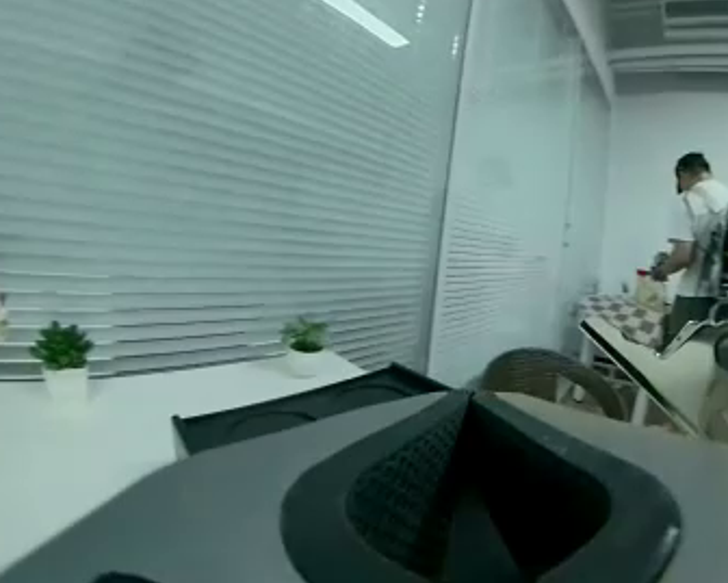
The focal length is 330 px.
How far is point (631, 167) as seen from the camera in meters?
2.058

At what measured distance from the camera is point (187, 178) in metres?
0.438

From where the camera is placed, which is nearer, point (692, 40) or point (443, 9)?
point (443, 9)

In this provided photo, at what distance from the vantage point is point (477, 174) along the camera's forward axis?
0.861 meters

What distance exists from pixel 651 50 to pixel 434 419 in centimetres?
338.4

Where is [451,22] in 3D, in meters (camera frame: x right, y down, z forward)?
(0.191, -0.706, 0.664)

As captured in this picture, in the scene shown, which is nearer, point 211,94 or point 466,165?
point 211,94

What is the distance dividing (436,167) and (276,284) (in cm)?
46.7

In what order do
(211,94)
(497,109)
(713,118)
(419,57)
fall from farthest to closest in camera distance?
1. (713,118)
2. (497,109)
3. (419,57)
4. (211,94)

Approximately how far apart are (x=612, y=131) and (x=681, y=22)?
115.3 cm

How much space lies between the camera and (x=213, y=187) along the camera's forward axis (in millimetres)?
464

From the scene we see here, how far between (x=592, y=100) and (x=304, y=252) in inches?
91.42

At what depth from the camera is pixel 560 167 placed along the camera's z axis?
1.328 m

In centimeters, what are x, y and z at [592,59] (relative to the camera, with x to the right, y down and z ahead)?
(147.2, -157.6, 148.9)

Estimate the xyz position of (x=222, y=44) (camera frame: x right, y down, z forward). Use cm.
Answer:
(-23.1, -34.4, 40.4)

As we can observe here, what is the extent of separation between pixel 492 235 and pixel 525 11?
948 millimetres

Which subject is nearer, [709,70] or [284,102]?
[284,102]

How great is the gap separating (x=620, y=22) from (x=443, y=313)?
330.0cm

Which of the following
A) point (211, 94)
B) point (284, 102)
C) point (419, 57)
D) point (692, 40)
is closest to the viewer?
point (211, 94)

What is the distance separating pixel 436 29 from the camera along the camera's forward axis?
0.640 meters

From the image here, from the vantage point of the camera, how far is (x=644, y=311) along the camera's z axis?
4.740ft

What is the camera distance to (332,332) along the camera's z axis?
0.654 meters

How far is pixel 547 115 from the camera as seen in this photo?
1139 mm
